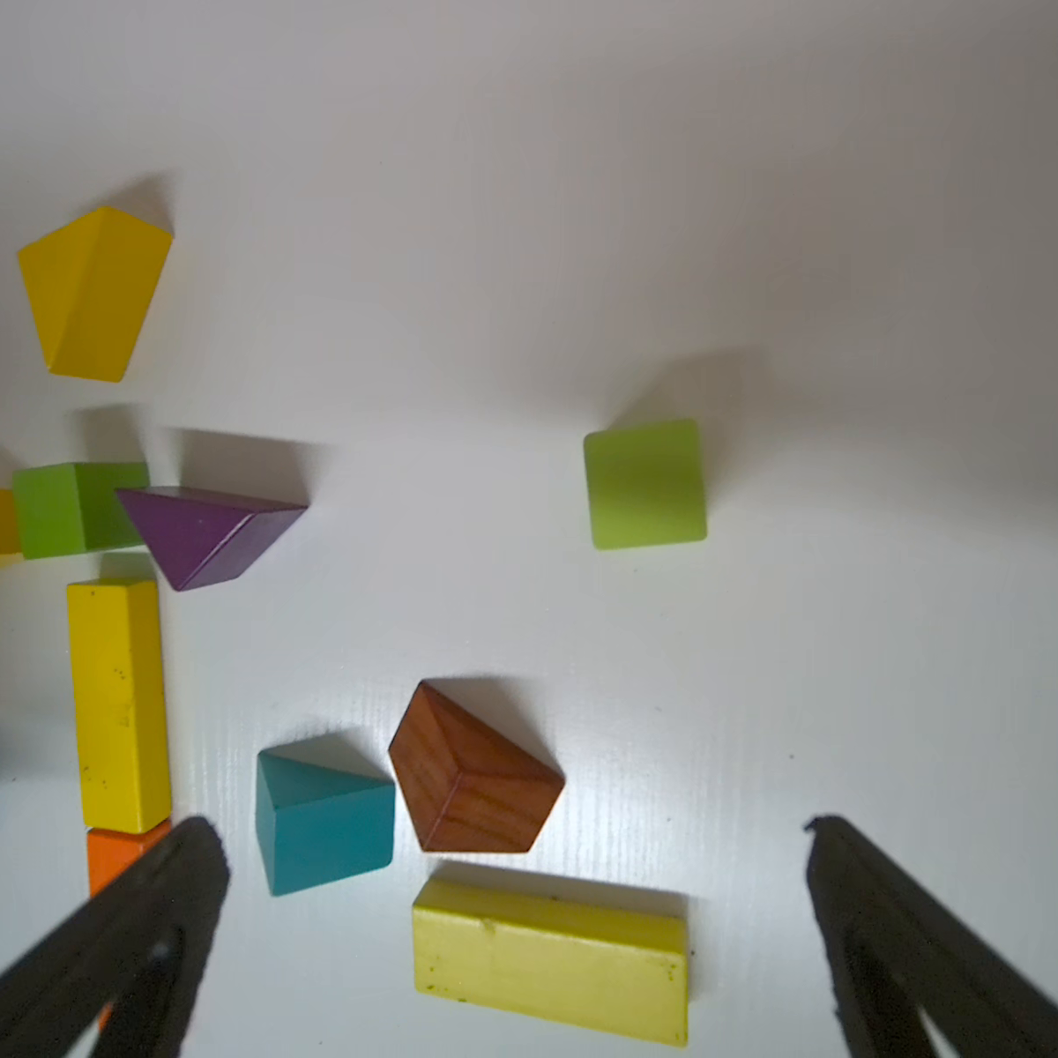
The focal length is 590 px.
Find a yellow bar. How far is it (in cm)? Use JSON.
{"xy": [577, 964], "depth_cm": 18.8}
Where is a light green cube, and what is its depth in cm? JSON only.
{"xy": [642, 460], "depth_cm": 15.7}
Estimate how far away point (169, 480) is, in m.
0.23
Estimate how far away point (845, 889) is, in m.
0.09
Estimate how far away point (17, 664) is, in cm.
25.5
